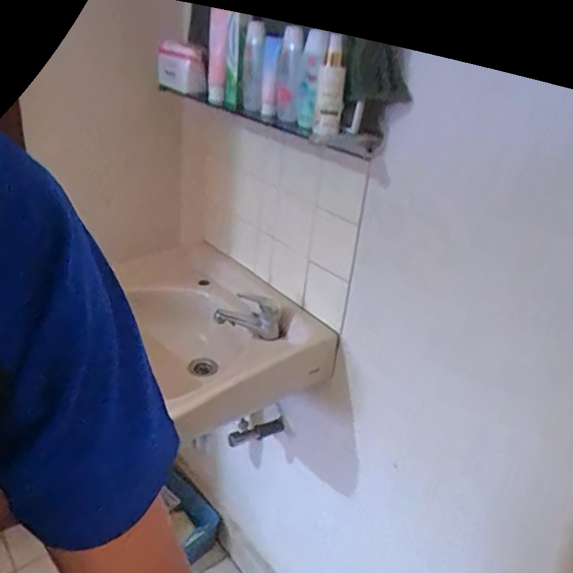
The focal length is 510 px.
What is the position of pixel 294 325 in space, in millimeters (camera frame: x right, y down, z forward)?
(16, 77, 1024)

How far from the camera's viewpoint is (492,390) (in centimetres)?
77.0

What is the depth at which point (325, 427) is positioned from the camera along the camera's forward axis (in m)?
1.044

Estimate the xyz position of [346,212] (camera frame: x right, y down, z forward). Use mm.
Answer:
(101, -123, 862)

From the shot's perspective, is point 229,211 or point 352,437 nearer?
point 352,437

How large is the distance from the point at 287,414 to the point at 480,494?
41.2 cm

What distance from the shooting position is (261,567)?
1378mm

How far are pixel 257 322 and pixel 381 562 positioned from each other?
23.12 inches

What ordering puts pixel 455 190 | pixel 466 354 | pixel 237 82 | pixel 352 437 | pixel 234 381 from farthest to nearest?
pixel 234 381 → pixel 352 437 → pixel 237 82 → pixel 466 354 → pixel 455 190

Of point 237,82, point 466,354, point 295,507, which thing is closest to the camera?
point 466,354

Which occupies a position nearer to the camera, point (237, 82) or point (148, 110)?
point (237, 82)

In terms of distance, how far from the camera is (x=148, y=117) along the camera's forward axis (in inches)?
53.01

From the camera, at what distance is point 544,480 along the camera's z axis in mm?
816

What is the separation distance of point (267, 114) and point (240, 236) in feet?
1.172

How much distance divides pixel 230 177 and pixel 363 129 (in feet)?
1.538

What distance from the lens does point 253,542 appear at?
1397 mm

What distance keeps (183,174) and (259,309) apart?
0.500m

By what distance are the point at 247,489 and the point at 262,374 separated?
46.2cm

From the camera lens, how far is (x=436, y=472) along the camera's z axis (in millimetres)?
942

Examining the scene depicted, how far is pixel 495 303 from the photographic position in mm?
664

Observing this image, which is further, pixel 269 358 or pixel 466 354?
pixel 269 358

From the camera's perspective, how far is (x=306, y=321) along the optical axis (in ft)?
3.306

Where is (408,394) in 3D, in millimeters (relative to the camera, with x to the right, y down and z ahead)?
(220, 194, 923)
